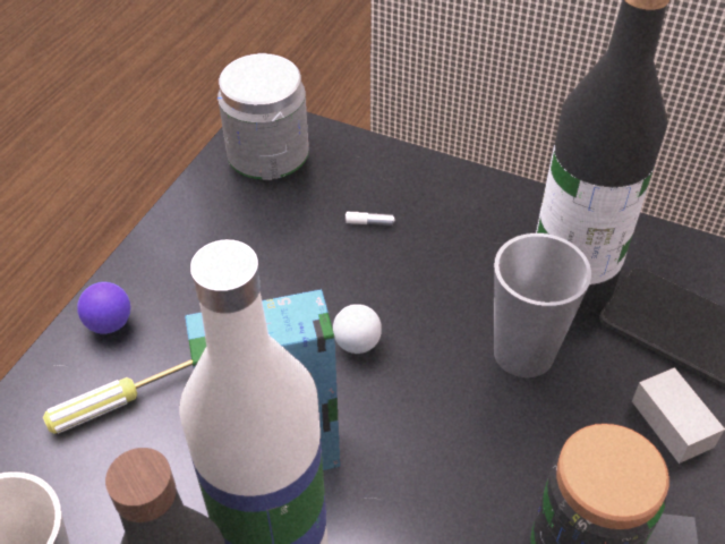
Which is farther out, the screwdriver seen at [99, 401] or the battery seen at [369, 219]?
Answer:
The battery
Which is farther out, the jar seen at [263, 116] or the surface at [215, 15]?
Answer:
The surface at [215, 15]
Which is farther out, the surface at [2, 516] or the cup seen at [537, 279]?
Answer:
The cup seen at [537, 279]
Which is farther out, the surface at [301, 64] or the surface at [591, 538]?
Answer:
The surface at [301, 64]
